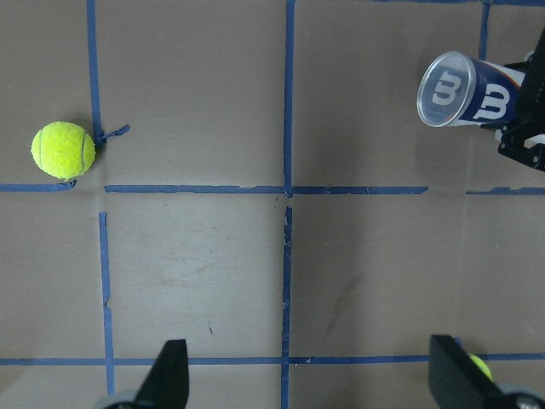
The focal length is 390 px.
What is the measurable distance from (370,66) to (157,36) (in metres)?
0.263

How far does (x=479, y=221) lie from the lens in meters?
0.530

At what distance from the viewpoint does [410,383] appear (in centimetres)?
56.2

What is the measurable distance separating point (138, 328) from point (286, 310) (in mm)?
202

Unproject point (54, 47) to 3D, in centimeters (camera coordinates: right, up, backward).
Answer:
(-26.7, 19.2, -47.5)

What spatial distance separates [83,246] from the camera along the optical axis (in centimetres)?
51.4

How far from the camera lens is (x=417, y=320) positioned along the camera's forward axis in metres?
0.548

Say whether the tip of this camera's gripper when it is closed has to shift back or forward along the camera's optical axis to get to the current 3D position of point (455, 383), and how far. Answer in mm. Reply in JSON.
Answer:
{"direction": "back", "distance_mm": 36}

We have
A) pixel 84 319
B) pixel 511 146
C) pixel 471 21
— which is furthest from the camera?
pixel 84 319

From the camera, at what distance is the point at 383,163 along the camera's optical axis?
513 mm

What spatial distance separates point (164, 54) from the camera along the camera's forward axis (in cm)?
48.2

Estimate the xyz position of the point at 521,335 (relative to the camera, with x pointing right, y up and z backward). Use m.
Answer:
(0.350, -0.183, -0.558)

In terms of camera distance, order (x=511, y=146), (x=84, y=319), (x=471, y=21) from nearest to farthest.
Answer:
(x=511, y=146)
(x=471, y=21)
(x=84, y=319)

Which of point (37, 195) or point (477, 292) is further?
point (477, 292)

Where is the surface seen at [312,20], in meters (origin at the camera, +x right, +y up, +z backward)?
(0.047, 0.226, -0.483)

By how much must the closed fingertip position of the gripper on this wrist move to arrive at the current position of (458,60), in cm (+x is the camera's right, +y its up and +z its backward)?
(17.3, 20.5, -23.8)

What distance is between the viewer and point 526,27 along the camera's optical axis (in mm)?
494

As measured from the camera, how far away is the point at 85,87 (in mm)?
484

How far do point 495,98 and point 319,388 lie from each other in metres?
0.429

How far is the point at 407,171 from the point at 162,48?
0.345m

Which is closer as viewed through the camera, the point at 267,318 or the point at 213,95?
the point at 213,95

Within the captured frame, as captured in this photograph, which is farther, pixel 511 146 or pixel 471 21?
pixel 471 21

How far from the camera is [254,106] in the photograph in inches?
19.52

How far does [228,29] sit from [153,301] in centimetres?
36.2

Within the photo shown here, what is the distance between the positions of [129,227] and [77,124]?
0.142m

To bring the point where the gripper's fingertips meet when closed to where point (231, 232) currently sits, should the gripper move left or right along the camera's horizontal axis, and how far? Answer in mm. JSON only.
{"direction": "left", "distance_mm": 70}

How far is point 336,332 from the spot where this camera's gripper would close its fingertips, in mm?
410
